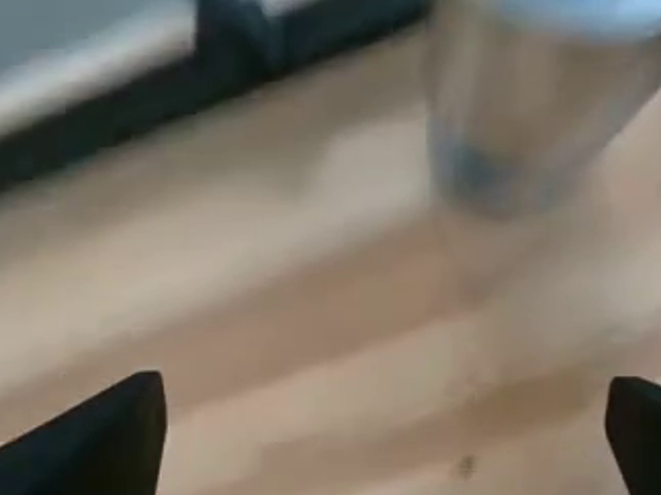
| the blue-topped can @ [596, 41] camera range | 97 mm |
| depth to pixel [211, 60] | 228 mm |
| pixel [291, 68] depth | 232 mm |
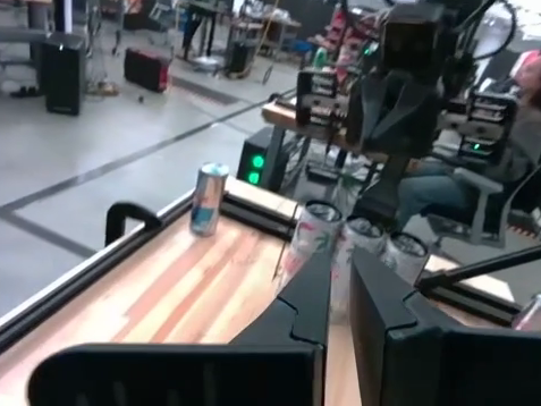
| pixel [174, 138] camera range | 3434 mm |
| depth to pixel [234, 187] | 931 mm |
| pixel [8, 35] depth | 3127 mm |
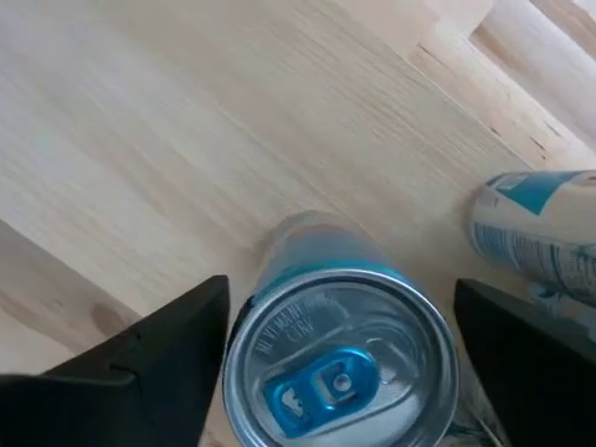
| the blue-tabbed can @ [337, 360] camera range | 87 mm |
| depth to pixel [265, 414] | 91 mm |
| pixel [94, 301] depth | 268 mm |
